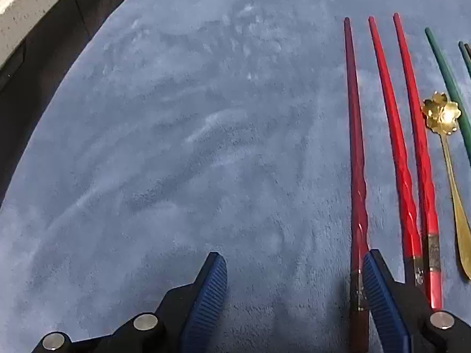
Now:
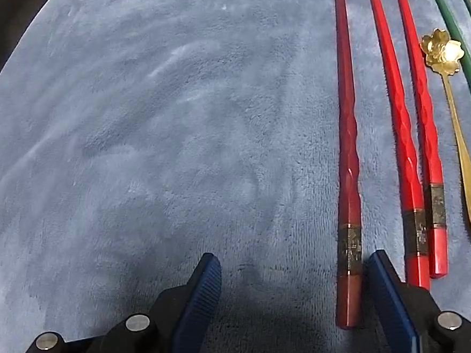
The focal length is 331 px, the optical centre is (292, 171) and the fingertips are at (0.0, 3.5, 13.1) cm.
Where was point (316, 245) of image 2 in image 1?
[333, 288]
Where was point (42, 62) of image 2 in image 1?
[82, 119]
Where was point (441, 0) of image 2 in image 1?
[441, 60]
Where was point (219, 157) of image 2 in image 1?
[250, 215]
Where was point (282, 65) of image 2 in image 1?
[301, 132]
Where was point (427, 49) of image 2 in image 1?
[428, 112]
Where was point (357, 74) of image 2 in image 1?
[367, 138]
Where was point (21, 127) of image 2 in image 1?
[66, 179]
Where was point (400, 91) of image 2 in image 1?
[403, 153]
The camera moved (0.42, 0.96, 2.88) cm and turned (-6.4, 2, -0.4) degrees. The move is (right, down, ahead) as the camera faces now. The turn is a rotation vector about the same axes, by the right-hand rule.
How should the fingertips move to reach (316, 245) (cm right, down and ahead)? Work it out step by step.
In image 1: (333, 288)
Lens distortion: small
Without the rotation = (333, 288) rotated by (6.4, -2, 0.4) degrees = (320, 248)
Parallax in x = 320 - 316 = 4 px, too small to triangulate
Depth ~ 12.7 cm
Right of the camera = (x - centre x) * depth / focal length = (316 - 292) * 12.7 / 331 = 0.9 cm
Down from the camera = (y - centre y) * depth / focal length = (245 - 171) * 12.7 / 331 = 2.8 cm
From the fingertips = (right, down, depth) - fingertips = (0.9, 2.8, 12.7) - (0.0, 3.5, 13.1) = (0.9, -0.7, -0.4) cm
Would the fingertips close on that exact spot? yes
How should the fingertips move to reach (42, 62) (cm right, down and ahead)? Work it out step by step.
In image 1: (82, 119)
Lens distortion: too large to triangulate
Depth ~ 15.7 cm
Right of the camera ~ -15.9 cm
Down from the camera ~ -6.9 cm
From the fingertips = (right, down, depth) - fingertips = (-15.9, -6.9, 15.7) - (0.0, 3.5, 13.1) = (-15.9, -10.4, 2.6) cm
Would the fingertips close on that exact spot? no
